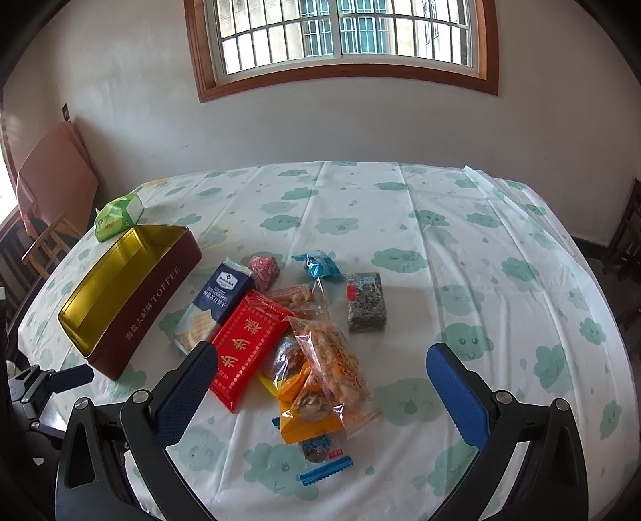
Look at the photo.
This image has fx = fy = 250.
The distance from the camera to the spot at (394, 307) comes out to 255 mm.
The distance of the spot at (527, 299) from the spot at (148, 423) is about 367 mm.
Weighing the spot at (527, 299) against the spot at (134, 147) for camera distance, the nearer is the spot at (527, 299).
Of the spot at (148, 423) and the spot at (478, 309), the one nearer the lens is the spot at (148, 423).
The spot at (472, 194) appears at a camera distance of 423 mm.
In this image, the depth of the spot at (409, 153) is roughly 1070 mm.
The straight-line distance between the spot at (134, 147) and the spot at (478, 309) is 2132 mm.
